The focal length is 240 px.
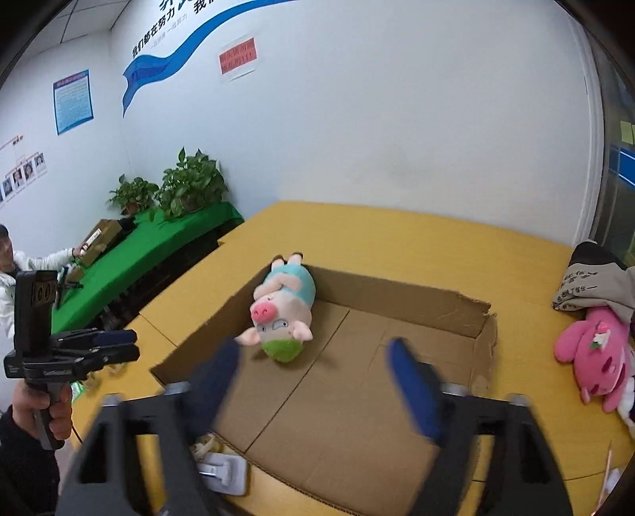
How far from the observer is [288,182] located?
103.3 centimetres

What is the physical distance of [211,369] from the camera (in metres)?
0.088

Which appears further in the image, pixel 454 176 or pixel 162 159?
pixel 162 159

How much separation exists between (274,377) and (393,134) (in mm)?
797

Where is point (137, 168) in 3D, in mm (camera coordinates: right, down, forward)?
(-1579, -944, 1621)

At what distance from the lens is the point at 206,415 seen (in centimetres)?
7.2

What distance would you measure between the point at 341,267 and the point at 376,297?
178 mm

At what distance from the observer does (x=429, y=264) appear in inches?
22.13

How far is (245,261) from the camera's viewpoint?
0.699m

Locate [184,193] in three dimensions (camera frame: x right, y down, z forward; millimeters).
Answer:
(-649, -401, 1060)

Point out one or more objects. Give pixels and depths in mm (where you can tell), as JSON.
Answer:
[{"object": "pink plush", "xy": [594, 354]}, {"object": "pig plush", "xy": [283, 307], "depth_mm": 375}, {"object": "folded cloth", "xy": [591, 285]}, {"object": "grey phone stand", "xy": [222, 472], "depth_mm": 229}, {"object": "shallow cardboard box", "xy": [437, 305], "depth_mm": 385}]

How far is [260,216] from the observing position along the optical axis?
0.983m

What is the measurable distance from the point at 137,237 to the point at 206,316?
3.413 feet

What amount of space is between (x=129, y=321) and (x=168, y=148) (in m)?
1.138

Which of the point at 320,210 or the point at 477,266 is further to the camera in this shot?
the point at 320,210

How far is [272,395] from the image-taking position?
0.346m

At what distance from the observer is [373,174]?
0.829 m

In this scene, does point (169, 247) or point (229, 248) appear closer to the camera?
point (229, 248)
